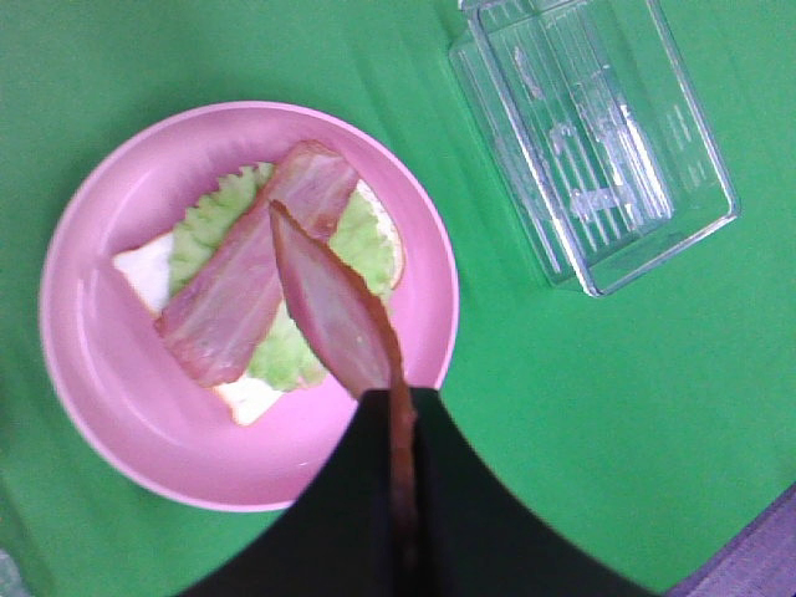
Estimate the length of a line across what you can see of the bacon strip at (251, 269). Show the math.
Physical size: about 13.4 cm
Edge pixels: (184, 369), (332, 152)
Apparent size = sqrt((332 - 184)^2 + (369 - 152)^2) = 263 px
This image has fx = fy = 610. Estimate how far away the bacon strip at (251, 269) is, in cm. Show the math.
Distance = focal length * physical size / apparent size = 610 * 13.4 / 263 = 31.1 cm
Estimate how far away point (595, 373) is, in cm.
42.2
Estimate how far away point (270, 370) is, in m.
0.315
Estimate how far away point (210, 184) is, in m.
0.332
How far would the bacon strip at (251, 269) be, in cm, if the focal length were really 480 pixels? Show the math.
Distance = focal length * physical size / apparent size = 480 * 13.4 / 263 = 24.5 cm
